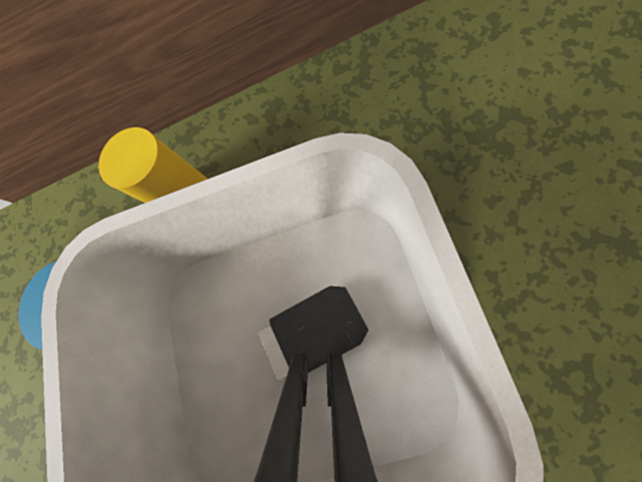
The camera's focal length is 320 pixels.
ok so the bin at column 218, row 278 and the plug at column 314, row 329, which one is further away from the camera in this shot The bin sits farther back.
the camera and pixel column 187, row 405 less than 9 inches apart? (Y/N) Y
What is the depth value of the cylinder at column 144, row 166 in inches? About 5.6 inches from the camera.
Say whether pixel column 45, row 84 sits closer to the lens than pixel column 530, row 329 does. (Y/N) N
